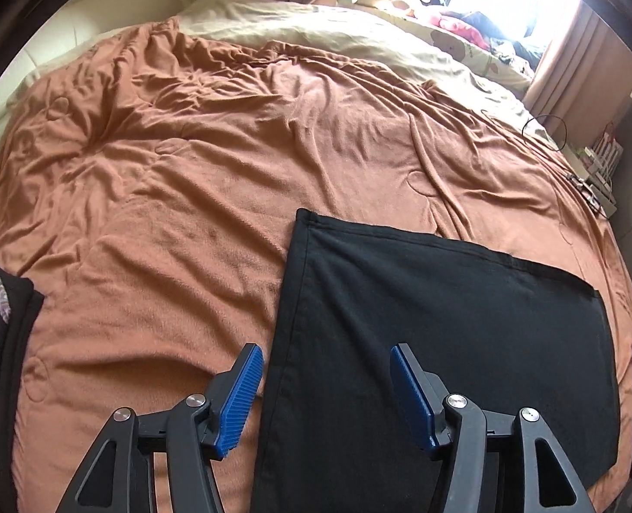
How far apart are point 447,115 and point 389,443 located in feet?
1.803

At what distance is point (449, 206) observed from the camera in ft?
1.092

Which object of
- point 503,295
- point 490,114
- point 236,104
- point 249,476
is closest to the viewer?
point 249,476

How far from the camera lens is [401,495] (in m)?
0.129

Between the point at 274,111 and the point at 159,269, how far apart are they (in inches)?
11.41

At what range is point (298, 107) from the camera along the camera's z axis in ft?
1.256

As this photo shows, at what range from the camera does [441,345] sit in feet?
0.681

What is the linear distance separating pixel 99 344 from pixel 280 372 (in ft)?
0.547

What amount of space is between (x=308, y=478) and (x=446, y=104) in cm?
70.2

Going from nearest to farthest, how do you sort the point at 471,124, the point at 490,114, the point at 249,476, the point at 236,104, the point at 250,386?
the point at 250,386
the point at 249,476
the point at 236,104
the point at 471,124
the point at 490,114

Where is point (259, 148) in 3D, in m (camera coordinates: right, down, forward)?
(-0.078, -0.151, 0.345)

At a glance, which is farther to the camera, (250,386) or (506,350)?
(506,350)

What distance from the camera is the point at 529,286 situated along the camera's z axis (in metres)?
0.261

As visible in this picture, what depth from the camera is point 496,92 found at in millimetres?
749

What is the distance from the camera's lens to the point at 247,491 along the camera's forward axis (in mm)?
132

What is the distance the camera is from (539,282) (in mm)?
267

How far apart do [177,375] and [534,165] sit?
0.725 m

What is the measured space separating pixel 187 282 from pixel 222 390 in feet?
0.526

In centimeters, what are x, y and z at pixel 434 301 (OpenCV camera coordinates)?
(11.3, 4.2, 23.4)

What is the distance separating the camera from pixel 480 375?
19.2 centimetres

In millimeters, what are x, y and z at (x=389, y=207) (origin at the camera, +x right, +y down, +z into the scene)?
(89, -62, 316)

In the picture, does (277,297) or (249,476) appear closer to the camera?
(249,476)

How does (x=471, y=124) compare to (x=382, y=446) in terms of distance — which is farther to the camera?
(x=471, y=124)
